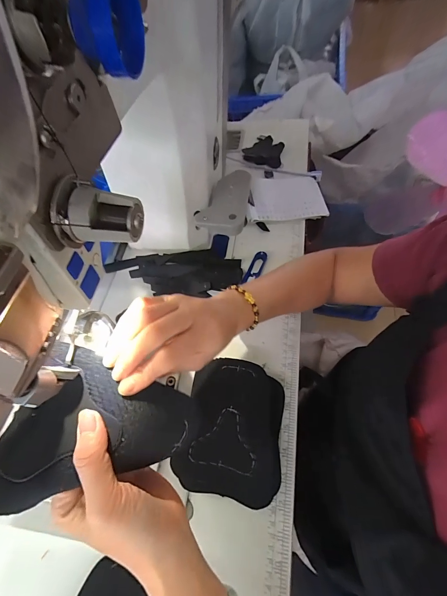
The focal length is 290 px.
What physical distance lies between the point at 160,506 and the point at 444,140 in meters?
0.60

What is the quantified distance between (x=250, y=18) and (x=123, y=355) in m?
1.10

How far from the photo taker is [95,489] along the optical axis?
178 millimetres

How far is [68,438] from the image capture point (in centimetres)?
19.7

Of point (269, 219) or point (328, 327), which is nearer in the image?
point (269, 219)

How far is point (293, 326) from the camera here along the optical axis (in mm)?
416

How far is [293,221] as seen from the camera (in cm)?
50.6

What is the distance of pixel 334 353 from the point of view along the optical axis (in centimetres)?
55.8

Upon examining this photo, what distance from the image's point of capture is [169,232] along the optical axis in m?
0.45

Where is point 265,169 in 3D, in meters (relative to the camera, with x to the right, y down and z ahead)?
(0.082, -0.255, 0.581)

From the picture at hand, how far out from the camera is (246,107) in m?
1.12

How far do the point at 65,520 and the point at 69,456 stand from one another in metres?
0.04

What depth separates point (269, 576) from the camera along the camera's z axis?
292 mm

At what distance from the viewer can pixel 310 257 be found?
40.6 centimetres

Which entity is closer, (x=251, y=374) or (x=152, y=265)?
(x=251, y=374)

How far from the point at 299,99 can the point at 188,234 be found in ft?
2.19

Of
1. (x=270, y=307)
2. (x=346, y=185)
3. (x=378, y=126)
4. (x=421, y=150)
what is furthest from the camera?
(x=346, y=185)

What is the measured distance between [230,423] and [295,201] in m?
0.39

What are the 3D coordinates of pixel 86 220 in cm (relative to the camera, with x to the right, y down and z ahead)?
(-5.4, -3.0, 11.5)

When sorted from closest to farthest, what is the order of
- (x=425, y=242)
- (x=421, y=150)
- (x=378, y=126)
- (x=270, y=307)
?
1. (x=425, y=242)
2. (x=270, y=307)
3. (x=421, y=150)
4. (x=378, y=126)

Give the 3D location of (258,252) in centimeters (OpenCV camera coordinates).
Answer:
(5.7, -7.5, 47.8)

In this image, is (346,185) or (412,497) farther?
(346,185)

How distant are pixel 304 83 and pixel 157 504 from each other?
0.94 m
